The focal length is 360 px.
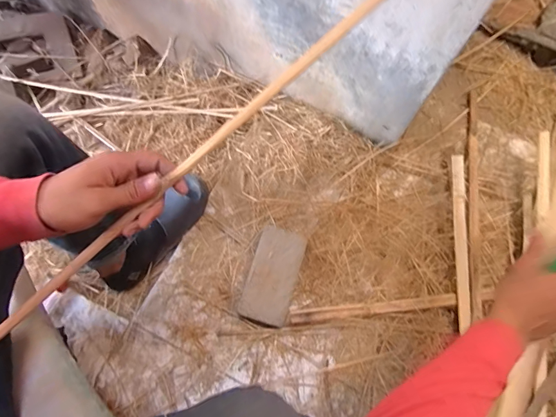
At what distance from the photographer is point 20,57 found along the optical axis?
103.2cm

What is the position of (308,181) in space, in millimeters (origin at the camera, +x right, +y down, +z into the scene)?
(79, -69, 925)

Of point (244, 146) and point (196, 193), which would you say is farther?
point (244, 146)

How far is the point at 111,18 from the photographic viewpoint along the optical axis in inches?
40.37

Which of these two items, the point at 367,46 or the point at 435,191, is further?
the point at 435,191

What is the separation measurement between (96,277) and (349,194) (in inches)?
25.60

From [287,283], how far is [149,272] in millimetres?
334

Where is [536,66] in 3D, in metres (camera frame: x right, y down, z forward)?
(0.771, -0.423, 1.073)

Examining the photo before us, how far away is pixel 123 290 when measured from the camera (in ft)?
2.782

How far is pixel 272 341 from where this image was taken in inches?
31.83

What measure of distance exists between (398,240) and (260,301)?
35.8 centimetres

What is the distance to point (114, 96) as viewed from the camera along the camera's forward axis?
0.989 m

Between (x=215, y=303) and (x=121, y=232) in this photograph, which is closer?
(x=121, y=232)

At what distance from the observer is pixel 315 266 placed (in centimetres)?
85.0

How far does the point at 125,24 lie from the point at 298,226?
0.761 metres

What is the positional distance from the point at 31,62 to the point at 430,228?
1.188m

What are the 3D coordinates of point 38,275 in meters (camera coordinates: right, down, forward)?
(-0.562, 0.158, 0.843)

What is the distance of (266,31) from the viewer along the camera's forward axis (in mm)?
791

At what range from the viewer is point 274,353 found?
801 mm

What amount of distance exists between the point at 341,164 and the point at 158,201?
647 mm

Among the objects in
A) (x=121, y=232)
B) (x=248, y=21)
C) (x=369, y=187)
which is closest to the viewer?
(x=121, y=232)

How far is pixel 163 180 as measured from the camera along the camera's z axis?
14.19 inches

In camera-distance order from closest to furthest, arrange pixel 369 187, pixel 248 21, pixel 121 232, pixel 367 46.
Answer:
pixel 121 232 → pixel 367 46 → pixel 248 21 → pixel 369 187
